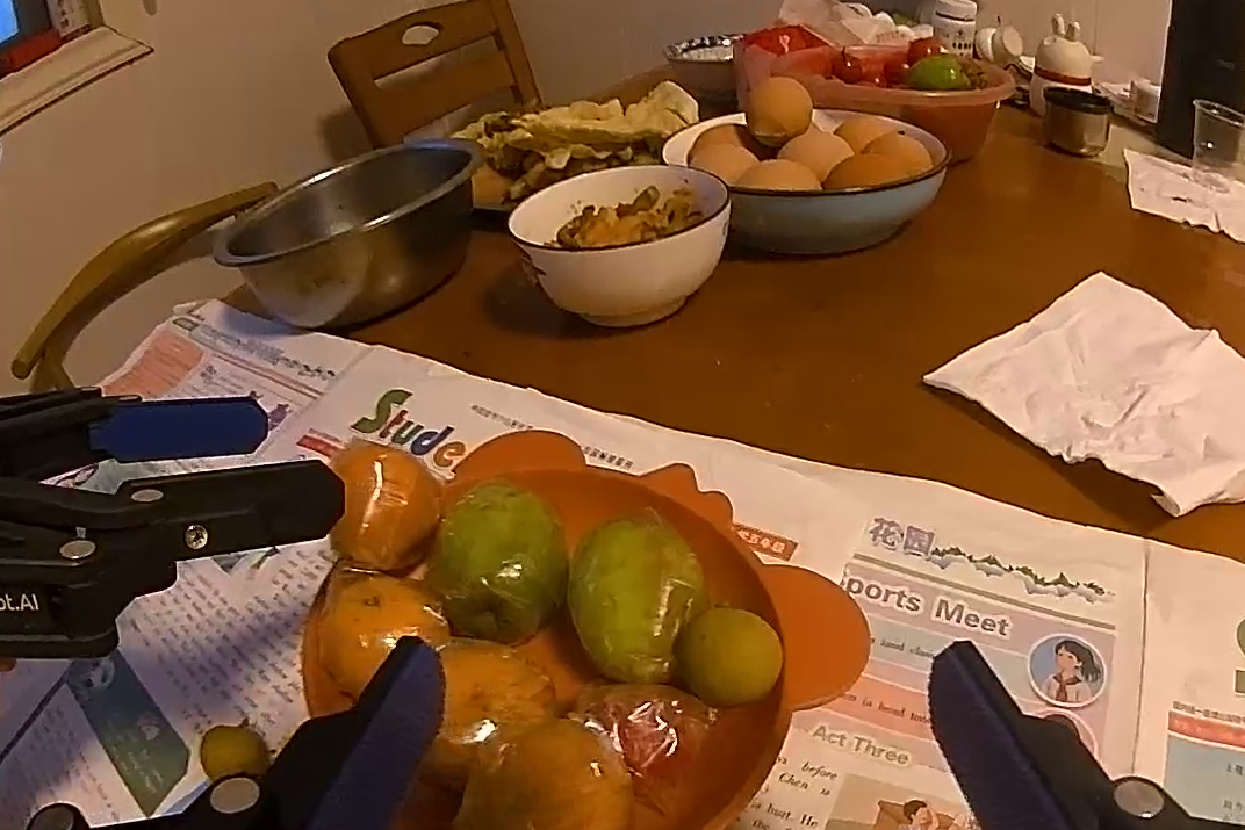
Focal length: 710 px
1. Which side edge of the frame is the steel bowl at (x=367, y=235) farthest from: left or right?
right
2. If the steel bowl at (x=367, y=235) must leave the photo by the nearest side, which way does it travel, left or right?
left
